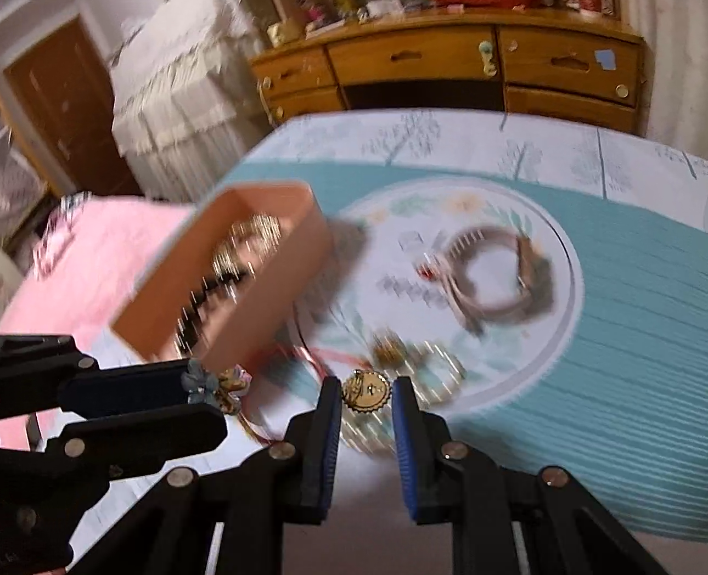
Q: Has the round gold toothed brooch at pixel 366,390 got more than 0.06 meters of space between it and the camera? True or false?
A: true
Q: Given the surface at 591,425 and the surface at 528,177, return the one closer to the camera. Tell me briefly.
A: The closer one is the surface at 591,425.
Q: What's the distance to the surface at 504,383 from the camera position in m? Tell me briefly.
A: The camera is 0.157 meters from the surface at 504,383.
